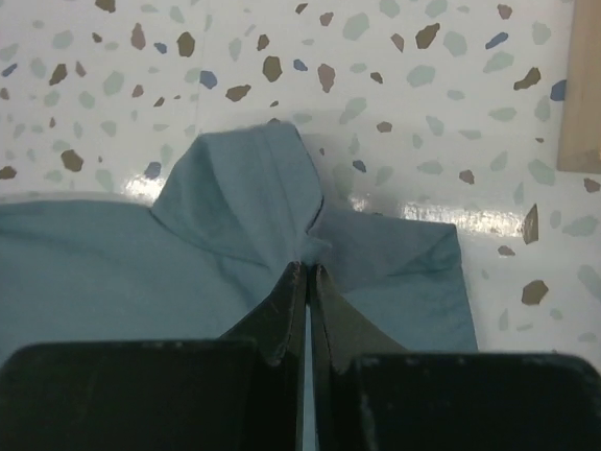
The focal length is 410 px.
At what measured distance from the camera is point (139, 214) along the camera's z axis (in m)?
0.317

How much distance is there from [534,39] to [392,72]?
95 mm

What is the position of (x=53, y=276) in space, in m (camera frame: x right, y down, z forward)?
(-0.198, 0.041, 0.332)

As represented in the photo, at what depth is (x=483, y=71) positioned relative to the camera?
0.272 metres

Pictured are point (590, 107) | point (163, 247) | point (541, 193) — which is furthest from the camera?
point (163, 247)

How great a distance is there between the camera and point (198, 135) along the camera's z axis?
1.018 ft

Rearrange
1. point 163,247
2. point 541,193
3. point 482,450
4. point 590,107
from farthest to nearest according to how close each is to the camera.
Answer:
point 163,247
point 541,193
point 590,107
point 482,450

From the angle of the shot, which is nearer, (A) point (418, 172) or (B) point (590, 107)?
(B) point (590, 107)

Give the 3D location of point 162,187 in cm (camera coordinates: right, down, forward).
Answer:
(-10.6, -2.9, 31.7)

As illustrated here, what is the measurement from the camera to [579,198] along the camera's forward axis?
262mm

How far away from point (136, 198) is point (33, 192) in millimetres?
92

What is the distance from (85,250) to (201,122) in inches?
5.39

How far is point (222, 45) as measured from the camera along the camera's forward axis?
306 millimetres

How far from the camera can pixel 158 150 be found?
0.317 metres

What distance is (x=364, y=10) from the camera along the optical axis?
286 millimetres

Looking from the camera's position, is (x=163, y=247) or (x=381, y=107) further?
(x=163, y=247)

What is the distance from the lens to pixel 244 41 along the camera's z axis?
0.993 ft

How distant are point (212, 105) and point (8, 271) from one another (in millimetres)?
217

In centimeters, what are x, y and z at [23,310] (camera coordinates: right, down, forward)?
(-22.6, 7.0, 33.9)

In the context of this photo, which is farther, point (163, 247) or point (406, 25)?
point (163, 247)

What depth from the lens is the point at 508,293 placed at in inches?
10.70

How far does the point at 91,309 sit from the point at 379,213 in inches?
9.30

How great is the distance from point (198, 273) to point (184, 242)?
25 mm
